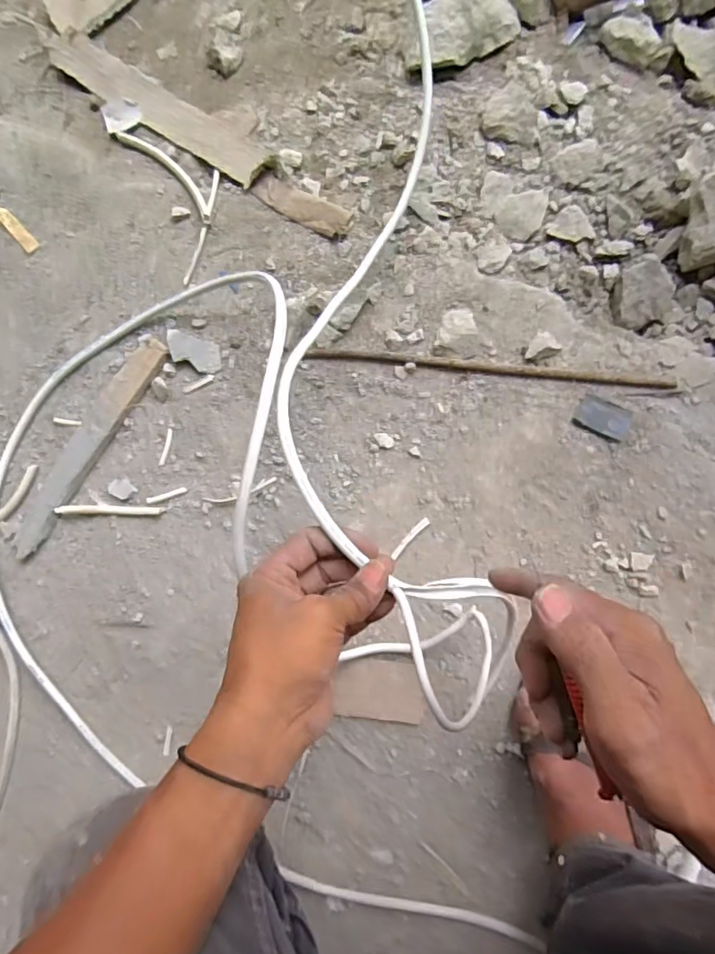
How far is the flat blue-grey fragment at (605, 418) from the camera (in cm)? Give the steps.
Endpoints: (576, 406), (629, 431)
Physical span ≈ 5.6 cm
Span in pixels = √((629 − 576)² + (431 − 406)²) = 59 px
Focal length ≈ 560 px
Depth = focal length × physical span / span in pixels = 560 × 5.6 / 59 = 53.2 cm
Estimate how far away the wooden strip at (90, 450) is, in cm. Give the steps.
Endpoints: (158, 341), (16, 556)
Physical span ≈ 26.8 cm
Span in pixels = √((158 − 16)² + (556 − 341)²) = 258 px
Depth = focal length × physical span / span in pixels = 560 × 26.8 / 258 = 58.2 cm
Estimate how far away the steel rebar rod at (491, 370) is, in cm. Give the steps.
Endpoints: (306, 352), (677, 385)
Physical span ≈ 36.3 cm
Span in pixels = √((677 − 306)² + (385 − 352)²) = 372 px
Depth = focal length × physical span / span in pixels = 560 × 36.3 / 372 = 54.6 cm
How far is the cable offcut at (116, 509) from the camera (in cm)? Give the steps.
Endpoints: (54, 509), (165, 510)
Physical span ≈ 11.5 cm
Span in pixels = √((165 − 54)² + (510 − 509)²) = 111 px
Depth = focal length × physical span / span in pixels = 560 × 11.5 / 111 = 58.0 cm
